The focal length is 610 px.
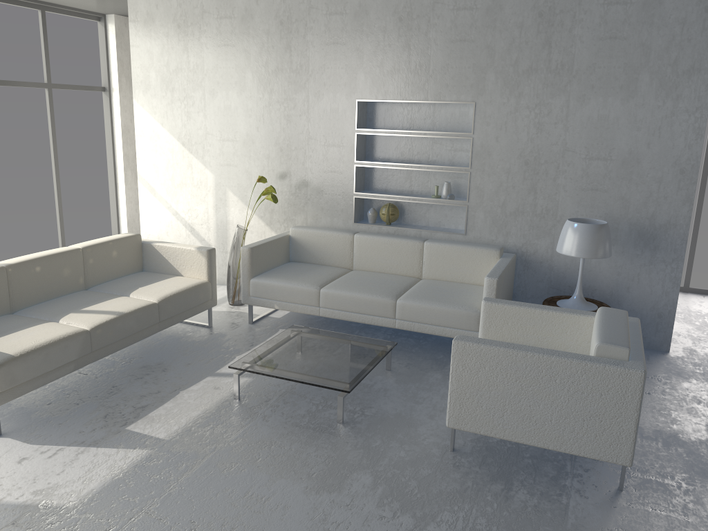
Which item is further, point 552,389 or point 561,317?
point 561,317

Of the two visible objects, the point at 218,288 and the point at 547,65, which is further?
the point at 218,288

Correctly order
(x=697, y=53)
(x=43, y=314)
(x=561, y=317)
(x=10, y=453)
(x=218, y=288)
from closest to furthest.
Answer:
(x=10, y=453), (x=561, y=317), (x=43, y=314), (x=697, y=53), (x=218, y=288)

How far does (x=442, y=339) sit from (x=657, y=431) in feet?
5.21

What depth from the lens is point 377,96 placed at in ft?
15.5

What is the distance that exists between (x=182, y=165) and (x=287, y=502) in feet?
12.4

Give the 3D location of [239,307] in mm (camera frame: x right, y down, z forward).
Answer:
(-937, 342, 5019)

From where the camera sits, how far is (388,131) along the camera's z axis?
4743mm

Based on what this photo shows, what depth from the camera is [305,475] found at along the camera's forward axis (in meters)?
2.73

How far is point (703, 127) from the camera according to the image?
395cm

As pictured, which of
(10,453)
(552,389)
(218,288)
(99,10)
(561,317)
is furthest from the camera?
(99,10)

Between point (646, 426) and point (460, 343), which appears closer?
point (460, 343)

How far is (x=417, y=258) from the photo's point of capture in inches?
182

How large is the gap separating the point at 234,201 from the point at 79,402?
8.22 feet

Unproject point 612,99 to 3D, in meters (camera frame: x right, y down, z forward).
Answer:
(1.74, -1.11, 4.11)

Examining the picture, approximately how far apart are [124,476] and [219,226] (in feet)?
10.3

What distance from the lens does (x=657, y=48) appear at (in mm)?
3951

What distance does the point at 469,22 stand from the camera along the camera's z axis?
4.35 metres

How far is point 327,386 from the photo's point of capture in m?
3.18

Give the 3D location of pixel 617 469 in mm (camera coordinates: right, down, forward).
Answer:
(1219, 946, 2840)

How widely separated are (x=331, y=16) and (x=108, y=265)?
2.51 metres

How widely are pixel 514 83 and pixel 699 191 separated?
2.48 meters

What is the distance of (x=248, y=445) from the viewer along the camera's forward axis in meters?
2.95
